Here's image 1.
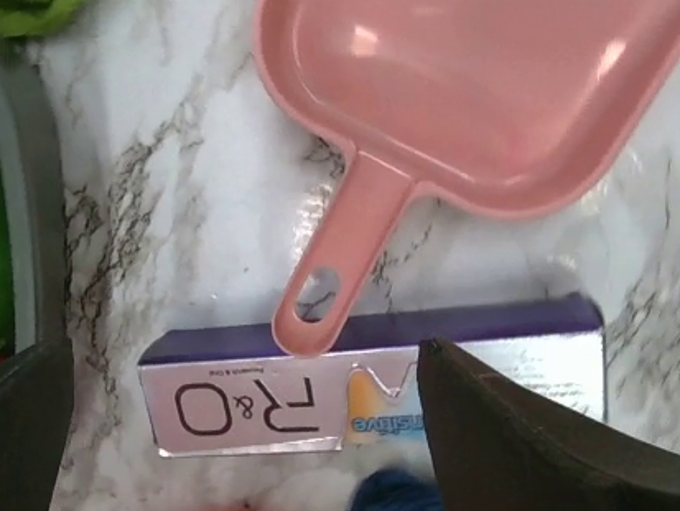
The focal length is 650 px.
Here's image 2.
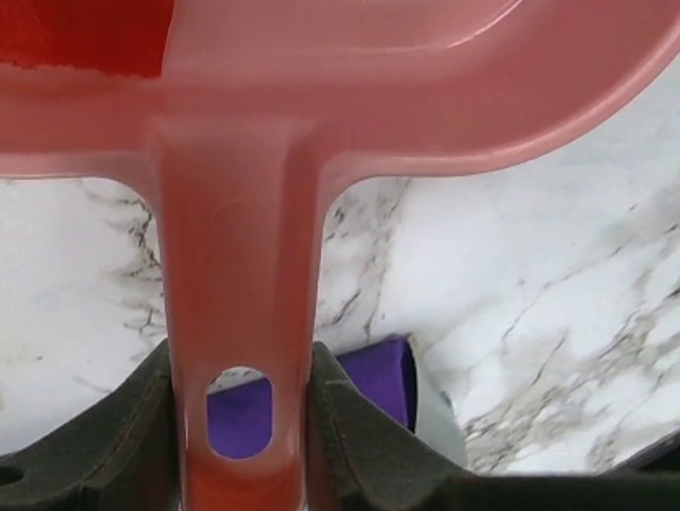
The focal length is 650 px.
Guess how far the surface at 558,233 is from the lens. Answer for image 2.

184 mm

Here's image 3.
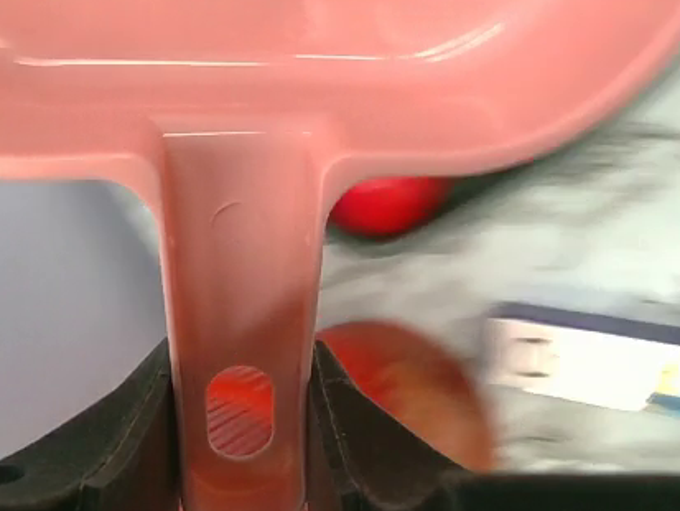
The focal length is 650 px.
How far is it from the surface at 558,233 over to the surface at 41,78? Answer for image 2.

137 mm

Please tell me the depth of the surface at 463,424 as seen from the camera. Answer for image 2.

256 mm

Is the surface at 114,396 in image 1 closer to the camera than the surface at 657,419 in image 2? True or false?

false

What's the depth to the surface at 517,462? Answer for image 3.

474 mm

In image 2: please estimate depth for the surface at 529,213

177 mm

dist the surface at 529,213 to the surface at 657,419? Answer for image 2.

133 mm

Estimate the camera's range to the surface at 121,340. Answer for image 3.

512 mm

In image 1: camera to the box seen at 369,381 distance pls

258 mm

